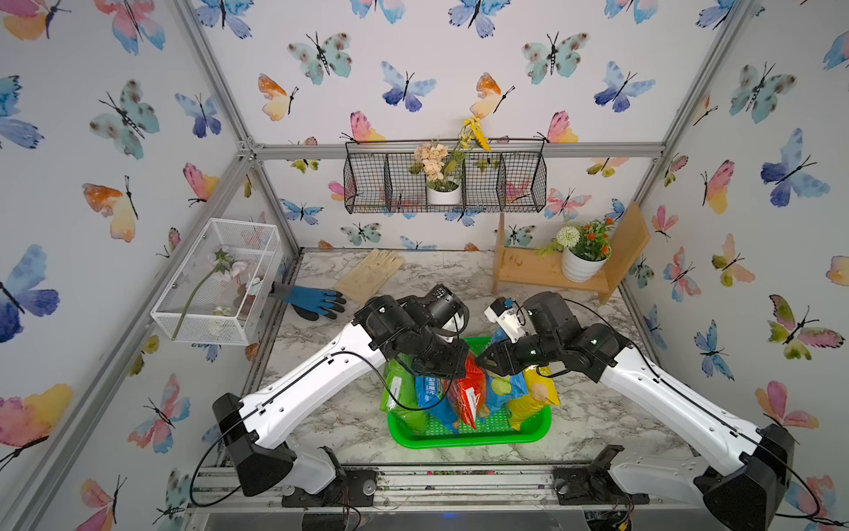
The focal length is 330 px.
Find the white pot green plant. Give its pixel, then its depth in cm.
(585, 248), 97.8 cm
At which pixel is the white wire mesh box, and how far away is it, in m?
(217, 294), 0.740 m
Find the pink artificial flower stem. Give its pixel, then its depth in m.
(220, 263), 0.754 m
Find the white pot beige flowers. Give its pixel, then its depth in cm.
(443, 183), 91.4 cm
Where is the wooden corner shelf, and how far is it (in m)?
(512, 264), 1.094 m
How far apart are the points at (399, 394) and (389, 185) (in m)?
0.62
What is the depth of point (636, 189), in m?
1.07
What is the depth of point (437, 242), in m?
1.24
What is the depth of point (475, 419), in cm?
64.3
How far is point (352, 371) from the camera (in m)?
0.44
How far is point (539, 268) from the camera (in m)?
1.09
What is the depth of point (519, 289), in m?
1.12
